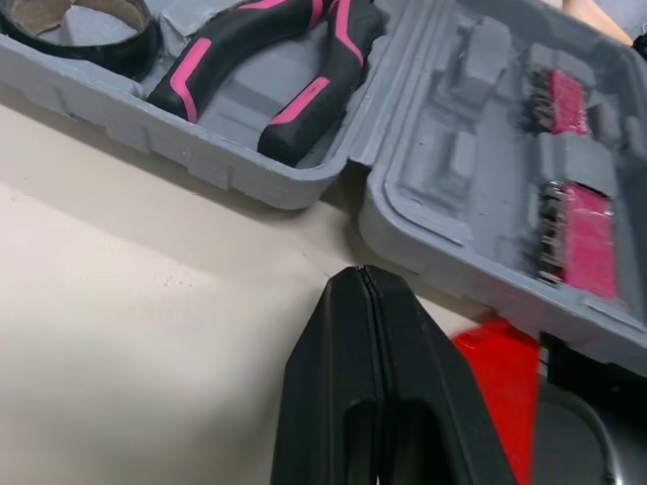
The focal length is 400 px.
(1) How far away from the viewer does the spot at <156, 42> sit, in centimeters?
Solution: about 12.2 cm
(2) Relative to the camera, is the spot at <560, 150> nearer than the spot at <469, 347>? Yes or no?
Solution: no
(3) Which lies at the greater depth: the spot at <581, 88> or the spot at <241, 316>?
Solution: the spot at <581, 88>
(4) From the camera's point of view, is the spot at <131, 290> more than 23 cm away? Yes or no?
Solution: no
(5) Camera-to-spot at <500, 335> range, in centimeters?
Solution: about 11.2 cm
